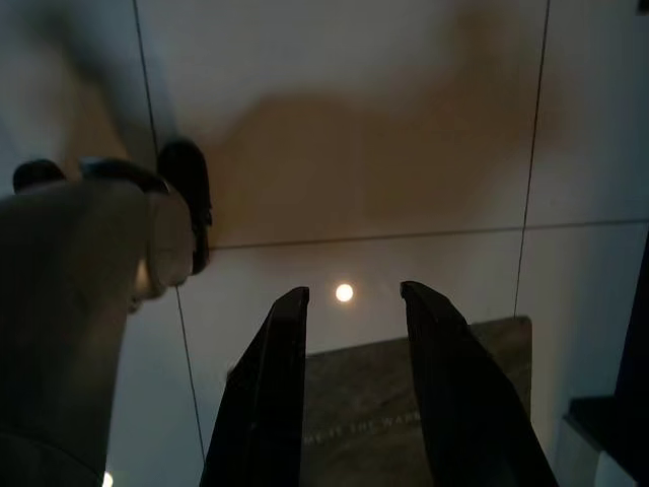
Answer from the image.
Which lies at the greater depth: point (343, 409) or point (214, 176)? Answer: Point (343, 409)
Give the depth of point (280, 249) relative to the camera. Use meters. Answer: 0.593 m
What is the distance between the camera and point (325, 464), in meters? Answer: 0.701 m
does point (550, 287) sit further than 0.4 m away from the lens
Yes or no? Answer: Yes
